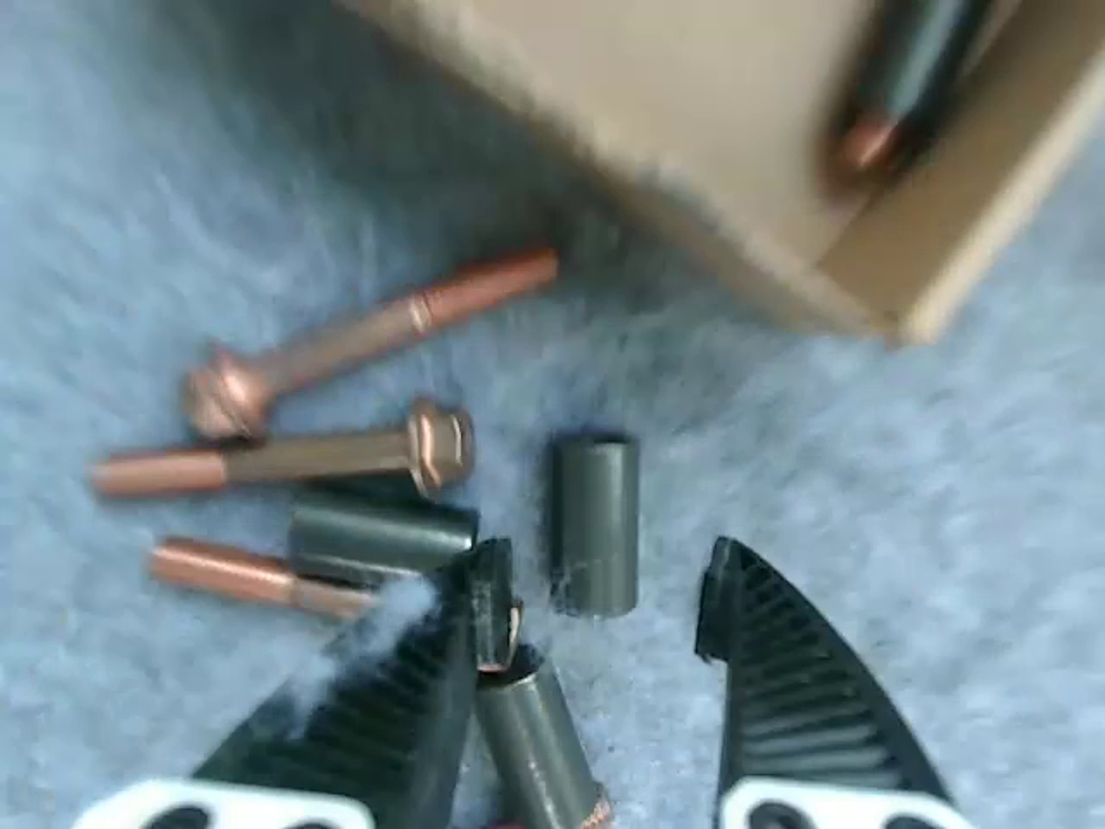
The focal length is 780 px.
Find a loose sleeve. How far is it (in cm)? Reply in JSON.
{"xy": [596, 518], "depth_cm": 14.6}
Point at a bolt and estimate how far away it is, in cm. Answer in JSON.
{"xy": [232, 572], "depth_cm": 15.2}
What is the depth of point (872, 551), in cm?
16.2
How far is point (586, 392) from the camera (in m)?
0.157
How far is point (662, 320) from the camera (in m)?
0.156
